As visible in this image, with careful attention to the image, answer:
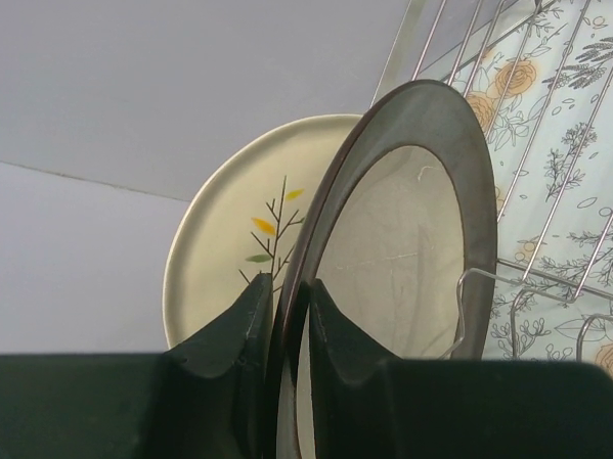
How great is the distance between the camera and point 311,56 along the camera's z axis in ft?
1.047

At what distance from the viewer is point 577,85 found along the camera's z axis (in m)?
0.280

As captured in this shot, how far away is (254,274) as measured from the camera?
0.233 meters

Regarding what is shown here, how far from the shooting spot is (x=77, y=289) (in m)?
0.305

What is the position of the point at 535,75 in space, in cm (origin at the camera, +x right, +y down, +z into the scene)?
(16.6, -11.2, 29.6)

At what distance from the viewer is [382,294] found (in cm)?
20.7

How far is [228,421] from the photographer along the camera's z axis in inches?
2.10

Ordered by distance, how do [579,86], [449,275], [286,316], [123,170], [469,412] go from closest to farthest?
[469,412] < [286,316] < [449,275] < [579,86] < [123,170]

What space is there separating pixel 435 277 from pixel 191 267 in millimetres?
143

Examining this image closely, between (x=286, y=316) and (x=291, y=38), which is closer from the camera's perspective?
(x=286, y=316)

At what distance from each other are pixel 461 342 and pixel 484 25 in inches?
9.49

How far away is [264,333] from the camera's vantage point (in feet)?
0.338

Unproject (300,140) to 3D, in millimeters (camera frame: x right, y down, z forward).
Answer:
(-4, -49, 224)

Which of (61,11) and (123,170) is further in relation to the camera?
(123,170)

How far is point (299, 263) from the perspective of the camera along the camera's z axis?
0.400 feet

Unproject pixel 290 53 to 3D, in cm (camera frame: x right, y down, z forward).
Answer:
(-1.3, -13.6, 31.1)

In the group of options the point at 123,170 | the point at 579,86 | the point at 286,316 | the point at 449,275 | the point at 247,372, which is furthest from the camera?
the point at 123,170

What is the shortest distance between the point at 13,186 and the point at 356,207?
0.942ft

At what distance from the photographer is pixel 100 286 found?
0.322 m

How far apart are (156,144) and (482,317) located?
0.972 ft

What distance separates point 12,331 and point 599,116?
1.362 ft

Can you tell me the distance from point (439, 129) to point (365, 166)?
61 mm

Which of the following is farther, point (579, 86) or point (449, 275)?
point (579, 86)
